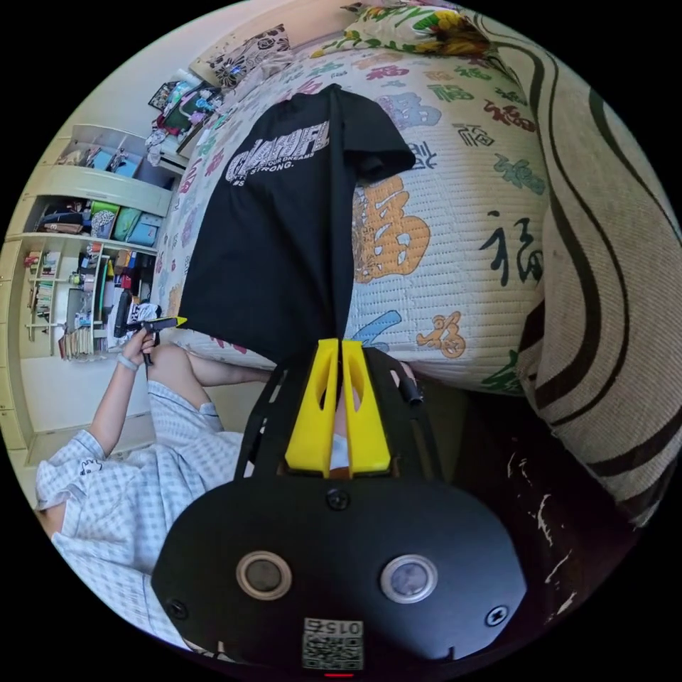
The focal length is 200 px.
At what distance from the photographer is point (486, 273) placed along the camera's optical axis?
22.8 cm

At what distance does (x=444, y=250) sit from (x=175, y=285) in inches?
36.42

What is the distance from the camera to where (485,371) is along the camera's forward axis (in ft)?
0.845

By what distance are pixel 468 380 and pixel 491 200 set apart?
0.953ft

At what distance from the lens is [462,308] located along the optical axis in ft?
0.804

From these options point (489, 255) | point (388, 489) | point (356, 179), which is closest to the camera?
point (388, 489)

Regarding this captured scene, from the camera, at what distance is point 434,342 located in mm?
264

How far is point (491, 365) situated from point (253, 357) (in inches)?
19.17

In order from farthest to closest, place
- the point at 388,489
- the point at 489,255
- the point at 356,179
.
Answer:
the point at 356,179
the point at 489,255
the point at 388,489

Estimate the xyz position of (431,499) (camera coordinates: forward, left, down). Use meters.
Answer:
(0.044, -0.025, 0.042)

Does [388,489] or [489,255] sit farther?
[489,255]

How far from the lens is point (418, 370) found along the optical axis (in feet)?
0.966

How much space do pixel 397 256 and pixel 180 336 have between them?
75.7 cm

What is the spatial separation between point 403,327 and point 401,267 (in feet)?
0.292

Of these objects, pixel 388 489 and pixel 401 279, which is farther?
pixel 401 279

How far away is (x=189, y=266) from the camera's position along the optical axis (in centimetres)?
52.9

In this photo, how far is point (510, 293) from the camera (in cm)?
21.6

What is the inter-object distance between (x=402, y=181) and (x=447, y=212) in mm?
98

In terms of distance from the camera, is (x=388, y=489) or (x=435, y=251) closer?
(x=388, y=489)

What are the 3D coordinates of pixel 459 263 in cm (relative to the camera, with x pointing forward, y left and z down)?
(24.2, -16.4, -12.0)

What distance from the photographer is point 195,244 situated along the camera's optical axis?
545 millimetres

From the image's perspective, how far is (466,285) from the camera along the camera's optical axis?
0.790 ft

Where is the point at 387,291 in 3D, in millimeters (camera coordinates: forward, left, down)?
(285, -65, -85)
